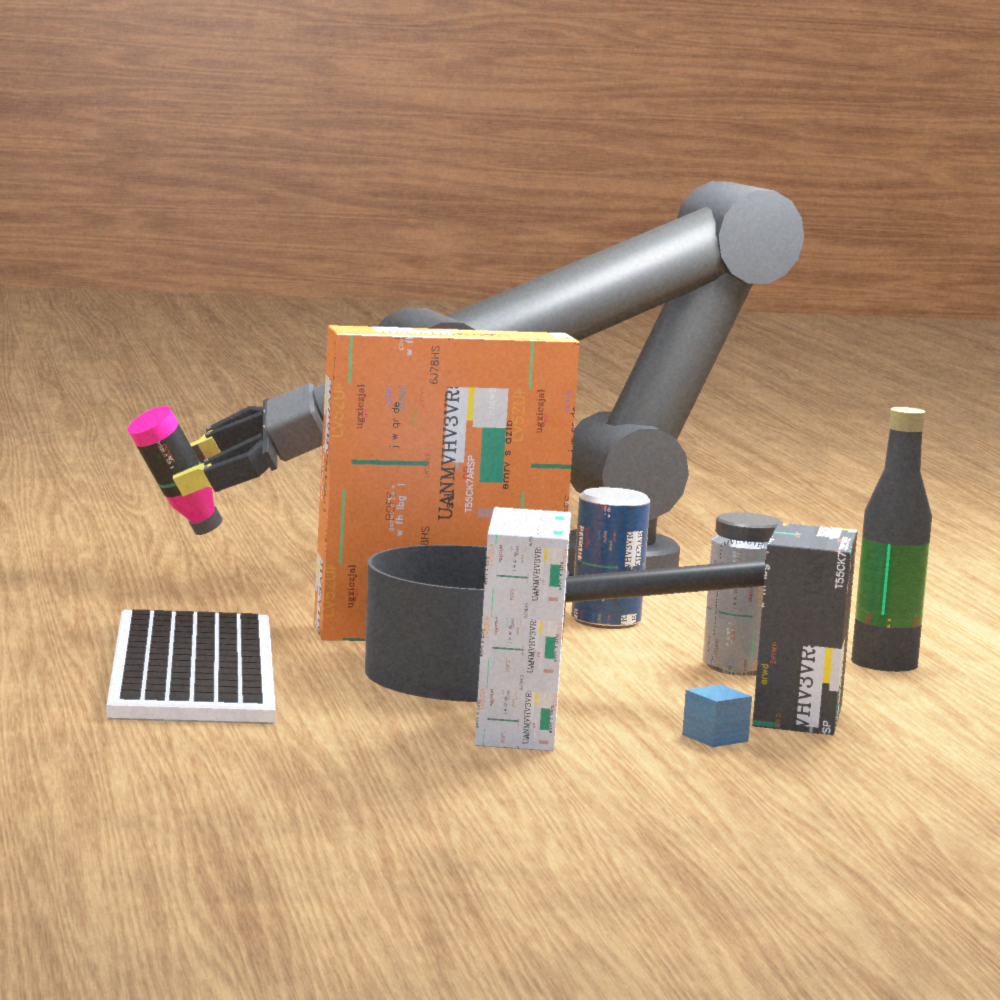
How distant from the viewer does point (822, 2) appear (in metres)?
4.883

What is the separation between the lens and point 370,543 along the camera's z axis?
224.6 cm

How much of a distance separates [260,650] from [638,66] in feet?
9.433

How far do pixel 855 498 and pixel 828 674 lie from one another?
3.492 ft

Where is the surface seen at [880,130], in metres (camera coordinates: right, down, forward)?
(0.740, -0.718, 4.961)

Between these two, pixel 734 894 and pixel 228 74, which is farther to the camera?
pixel 228 74

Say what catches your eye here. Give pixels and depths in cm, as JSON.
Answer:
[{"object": "box", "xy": [804, 628], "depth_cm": 204.4}, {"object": "bottle", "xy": [170, 461], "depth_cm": 238.1}]

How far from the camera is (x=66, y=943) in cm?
151.3

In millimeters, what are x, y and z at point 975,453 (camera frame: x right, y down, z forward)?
(647, -63, 3472)

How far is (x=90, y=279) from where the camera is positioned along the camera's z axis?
4.681 meters

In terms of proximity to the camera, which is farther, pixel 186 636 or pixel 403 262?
pixel 403 262

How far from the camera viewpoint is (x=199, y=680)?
2.038m

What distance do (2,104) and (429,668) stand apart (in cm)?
276.7

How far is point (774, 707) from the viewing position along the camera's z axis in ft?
6.759

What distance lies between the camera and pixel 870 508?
2.263m

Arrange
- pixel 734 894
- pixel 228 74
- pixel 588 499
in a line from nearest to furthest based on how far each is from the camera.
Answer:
pixel 734 894 < pixel 588 499 < pixel 228 74

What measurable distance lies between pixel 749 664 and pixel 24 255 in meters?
2.723

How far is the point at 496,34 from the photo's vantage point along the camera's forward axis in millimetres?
4756
